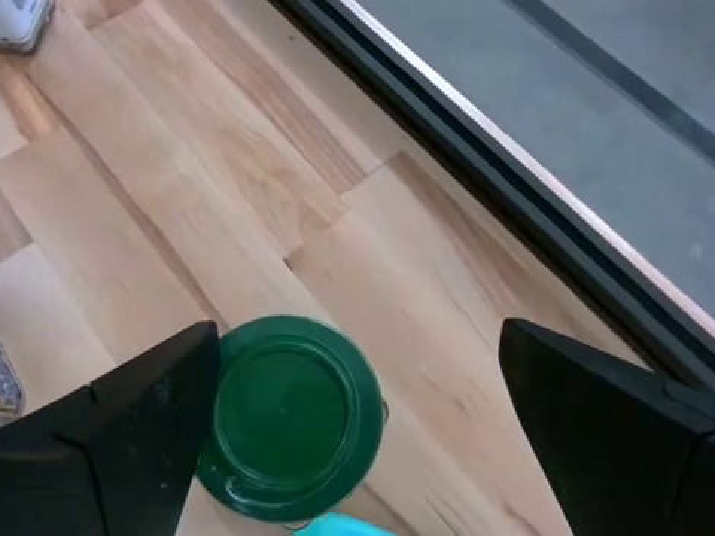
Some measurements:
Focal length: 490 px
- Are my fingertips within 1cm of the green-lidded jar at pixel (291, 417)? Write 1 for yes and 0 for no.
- 0
